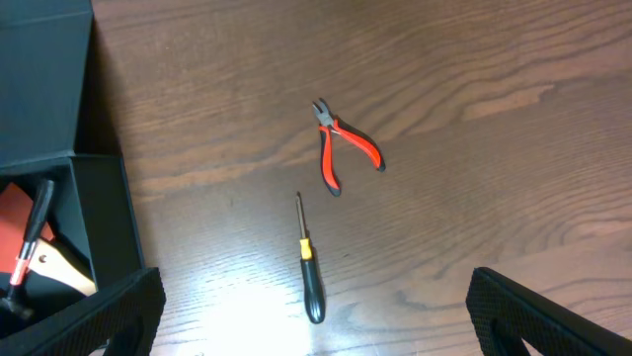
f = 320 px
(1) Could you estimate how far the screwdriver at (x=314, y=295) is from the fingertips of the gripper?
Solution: About 29.3 centimeters from the screwdriver at (x=314, y=295).
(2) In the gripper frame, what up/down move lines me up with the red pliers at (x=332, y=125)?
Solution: Move 2.7 centimeters down.
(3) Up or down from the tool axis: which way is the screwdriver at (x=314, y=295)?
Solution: Move the gripper down.
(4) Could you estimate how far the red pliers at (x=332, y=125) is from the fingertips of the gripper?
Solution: About 28.7 centimeters from the red pliers at (x=332, y=125).
